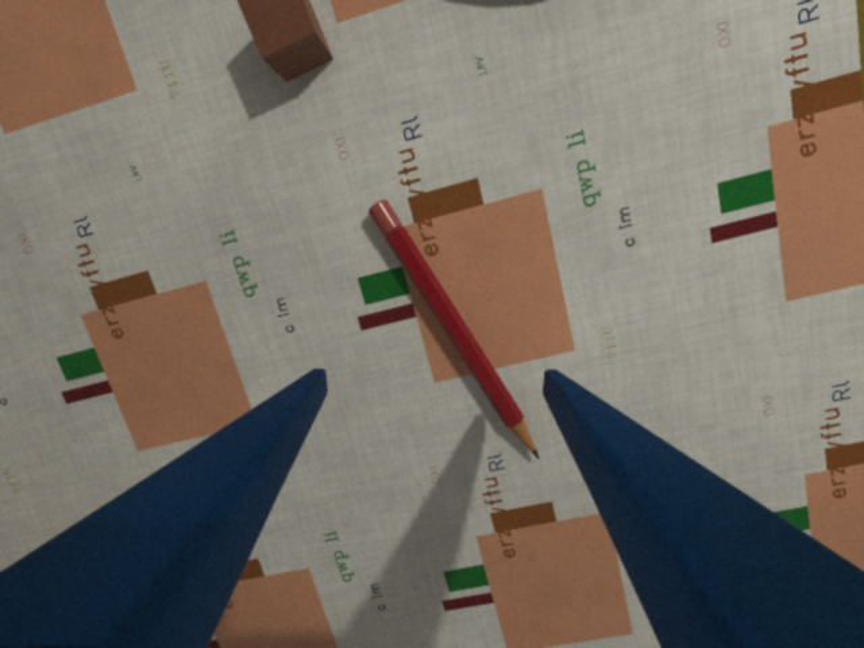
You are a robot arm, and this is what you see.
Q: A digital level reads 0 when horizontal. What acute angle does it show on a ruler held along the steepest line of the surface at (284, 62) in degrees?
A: 90
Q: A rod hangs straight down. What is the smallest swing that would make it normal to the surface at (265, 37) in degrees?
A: 0
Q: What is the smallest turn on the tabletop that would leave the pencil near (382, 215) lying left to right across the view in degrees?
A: 57
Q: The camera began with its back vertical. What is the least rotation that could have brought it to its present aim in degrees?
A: 78
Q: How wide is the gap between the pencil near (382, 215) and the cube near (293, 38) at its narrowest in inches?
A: 2
